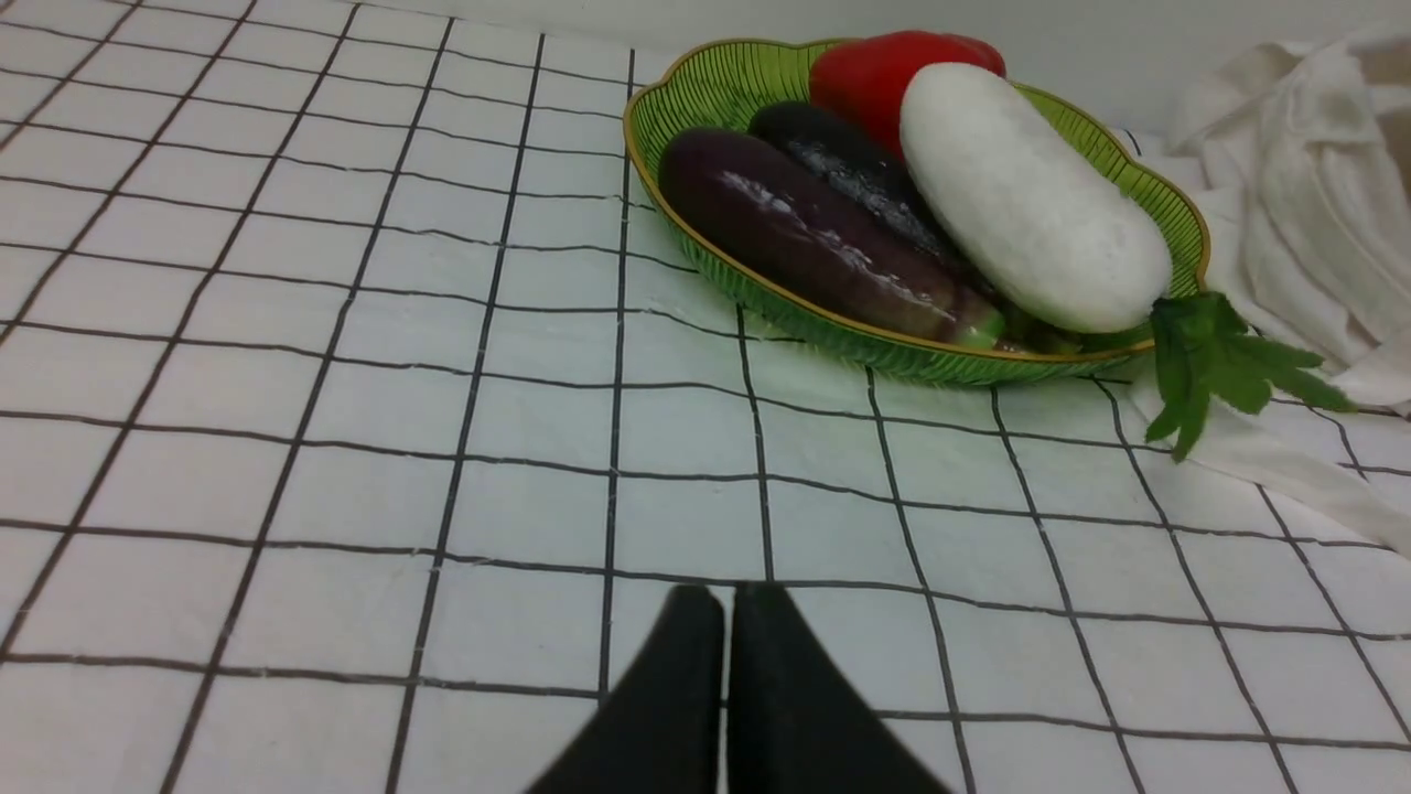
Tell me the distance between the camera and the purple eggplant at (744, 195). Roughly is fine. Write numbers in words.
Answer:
thirty-seven centimetres
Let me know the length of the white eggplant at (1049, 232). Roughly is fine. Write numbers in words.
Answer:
thirteen centimetres
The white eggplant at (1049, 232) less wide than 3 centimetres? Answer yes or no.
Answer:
no
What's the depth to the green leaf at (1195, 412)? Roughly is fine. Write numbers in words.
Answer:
thirty-four centimetres
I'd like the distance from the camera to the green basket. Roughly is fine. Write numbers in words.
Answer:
forty-seven centimetres
